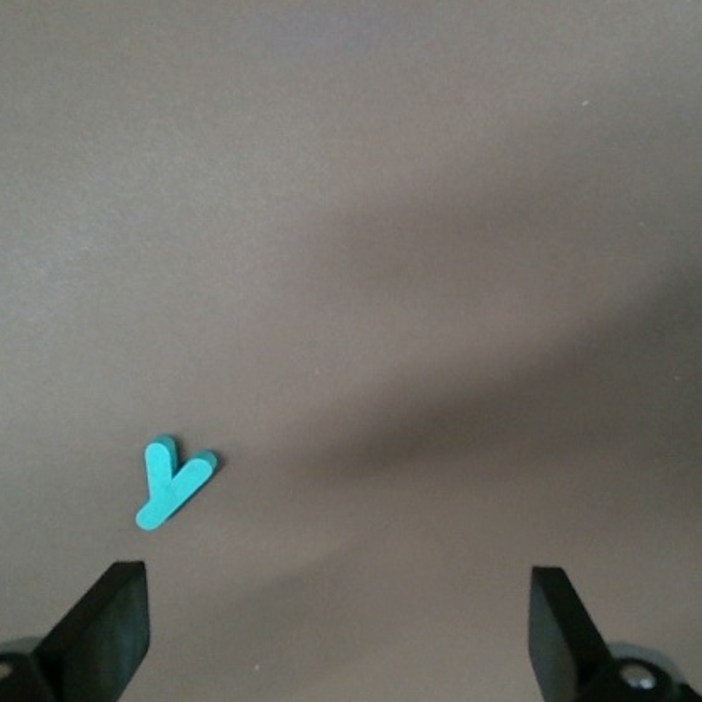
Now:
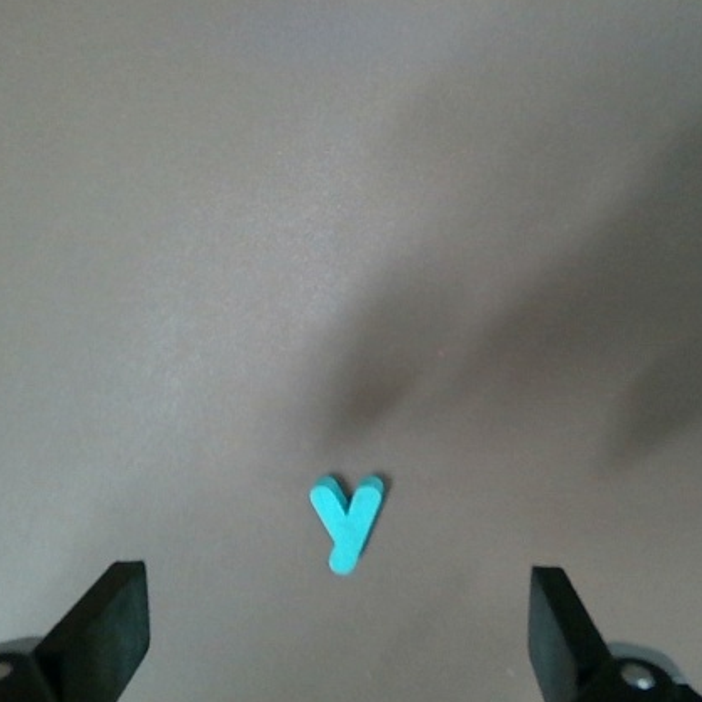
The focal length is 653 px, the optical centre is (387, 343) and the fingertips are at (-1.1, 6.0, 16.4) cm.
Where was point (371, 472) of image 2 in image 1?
[211, 448]
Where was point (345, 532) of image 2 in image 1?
[164, 493]
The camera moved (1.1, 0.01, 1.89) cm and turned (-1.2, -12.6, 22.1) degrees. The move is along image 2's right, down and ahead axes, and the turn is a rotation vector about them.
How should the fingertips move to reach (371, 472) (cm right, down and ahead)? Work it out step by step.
Match in image 1: (211, 448)
Lens distortion: small
With the camera's turn undone = (211, 448) rotated by (1.2, 12.6, -22.1) degrees = (403, 461)
Shift in x = 403 - 371 = 32 px
Pixels from centre = 403 - 387 = 16 px
Depth = (focal length * move right - pixels from centre * move ahead) / shift = (653 * 1.1 - 16 * 1.89) / 32 = (718.3 - 30.24) / 32 = 688.06 / 32 = 21.5 cm
Right of the camera = (x - centre x) * depth / focal length = (371 - 387) * 21.5 / 653 = -0.5 cm
Down from the camera = (y - centre y) * depth / focal length = (472 - 343) * 21.5 / 653 = 4.2 cm
From the fingertips = (right, down, depth) - fingertips = (-0.5, 4.2, 21.5) - (-1.1, 6.0, 16.4) = (0.6, -1.8, 5.1) cm
Between the fingers? no
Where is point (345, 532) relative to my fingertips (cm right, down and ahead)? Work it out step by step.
Match in image 1: (164, 493)
Lens distortion: small
With the camera's turn undone = (164, 493) rotated by (1.2, 12.6, -22.1) degrees = (379, 516)
Shift in x = 379 - 345 = 34 px
Pixels from centre = 379 - 387 = -8 px
Depth = (focal length * move right - pixels from centre * move ahead) / shift = (653 * 1.1 - (-8) * 1.89) / 34 = (718.3 - (-15.12)) / 34 = 733.42 / 34 = 21.6 cm
Right of the camera = (x - centre x) * depth / focal length = (345 - 387) * 21.6 / 653 = -1.4 cm
Down from the camera = (y - centre y) * depth / focal length = (532 - 343) * 21.6 / 653 = 6.3 cm
From the fingertips = (right, down, depth) - fingertips = (-1.4, 6.3, 21.6) - (-1.1, 6.0, 16.4) = (-0.3, 0.3, 5.2) cm
Between the fingers? no
